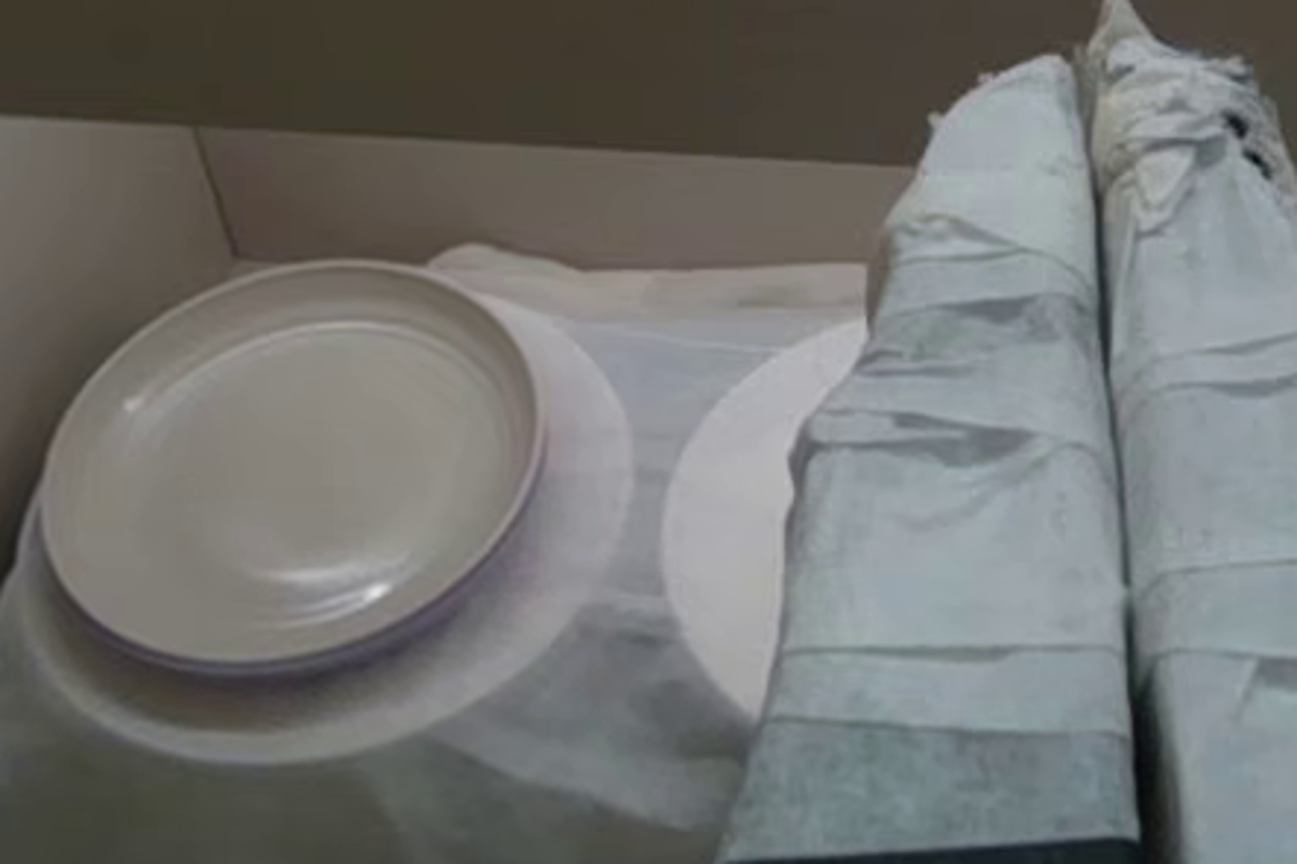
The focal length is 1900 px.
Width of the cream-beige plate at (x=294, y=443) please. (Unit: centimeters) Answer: 19.0 cm
